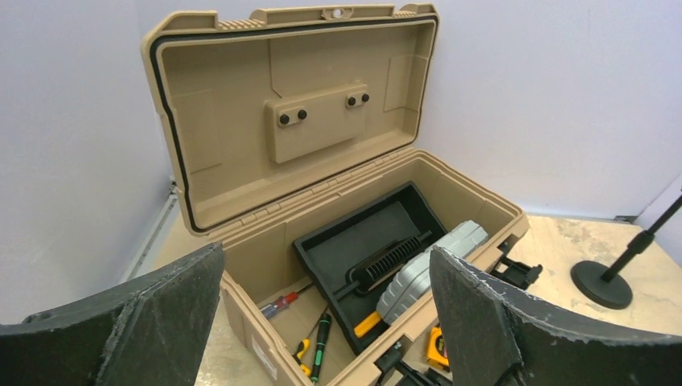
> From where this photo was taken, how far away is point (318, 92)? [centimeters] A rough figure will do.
48 cm
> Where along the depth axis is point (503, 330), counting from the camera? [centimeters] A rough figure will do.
8 cm
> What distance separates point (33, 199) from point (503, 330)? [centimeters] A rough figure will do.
52 cm
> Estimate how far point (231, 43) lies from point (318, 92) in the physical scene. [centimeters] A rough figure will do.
14 cm
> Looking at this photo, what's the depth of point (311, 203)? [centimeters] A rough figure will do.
51 cm
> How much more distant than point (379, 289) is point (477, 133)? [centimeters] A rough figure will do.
17 cm
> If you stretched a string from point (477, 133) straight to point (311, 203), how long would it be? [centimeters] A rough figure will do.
42 cm
